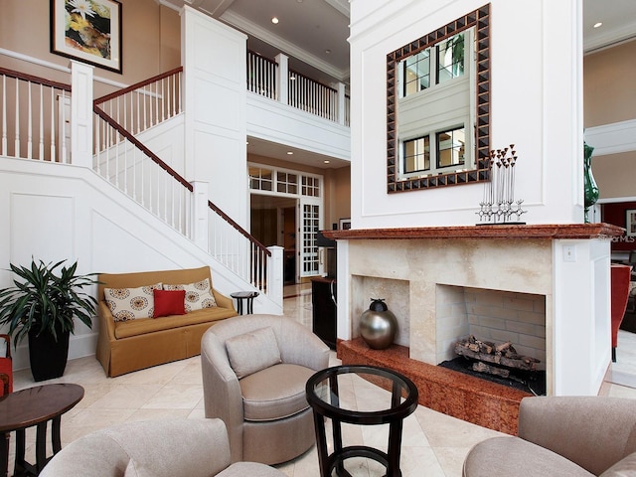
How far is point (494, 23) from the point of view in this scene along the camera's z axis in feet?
8.13

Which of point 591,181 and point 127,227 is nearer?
point 591,181

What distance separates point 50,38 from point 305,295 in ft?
21.0

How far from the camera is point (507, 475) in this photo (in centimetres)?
113

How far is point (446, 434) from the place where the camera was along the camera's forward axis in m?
2.18

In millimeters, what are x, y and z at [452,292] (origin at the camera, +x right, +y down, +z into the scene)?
(1188, 478, 2865)

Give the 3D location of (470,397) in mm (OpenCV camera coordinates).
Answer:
(1088, 1137, 2316)

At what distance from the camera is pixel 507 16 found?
2.41 meters

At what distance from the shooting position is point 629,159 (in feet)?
23.0

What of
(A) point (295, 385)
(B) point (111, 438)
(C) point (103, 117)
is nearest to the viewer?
(B) point (111, 438)

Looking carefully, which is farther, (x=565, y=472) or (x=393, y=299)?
(x=393, y=299)

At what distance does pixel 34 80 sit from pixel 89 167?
3.34 ft

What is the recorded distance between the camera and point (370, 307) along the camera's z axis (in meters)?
3.18

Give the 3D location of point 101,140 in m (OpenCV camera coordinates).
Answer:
(-3.35, -1.52, 5.03)

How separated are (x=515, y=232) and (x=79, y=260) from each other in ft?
14.2

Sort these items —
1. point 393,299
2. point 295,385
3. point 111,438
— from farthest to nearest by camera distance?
point 393,299, point 295,385, point 111,438

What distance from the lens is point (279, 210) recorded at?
432 inches

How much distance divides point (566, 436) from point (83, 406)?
3129 mm

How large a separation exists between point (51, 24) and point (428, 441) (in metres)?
7.42

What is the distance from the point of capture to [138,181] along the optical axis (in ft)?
16.1

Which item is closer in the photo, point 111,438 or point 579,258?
point 111,438

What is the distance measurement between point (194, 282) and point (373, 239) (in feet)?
8.15

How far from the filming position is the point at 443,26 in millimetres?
2746
